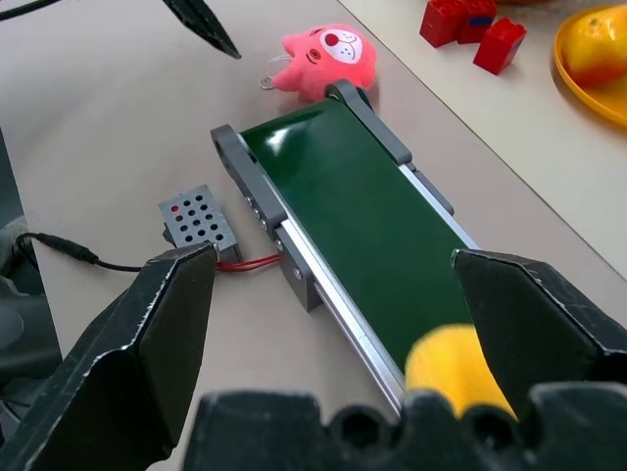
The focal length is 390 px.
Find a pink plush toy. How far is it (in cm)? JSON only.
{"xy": [329, 53], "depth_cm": 33.2}
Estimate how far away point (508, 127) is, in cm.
36.7
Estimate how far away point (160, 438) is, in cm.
6.8
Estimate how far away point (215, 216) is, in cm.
27.8
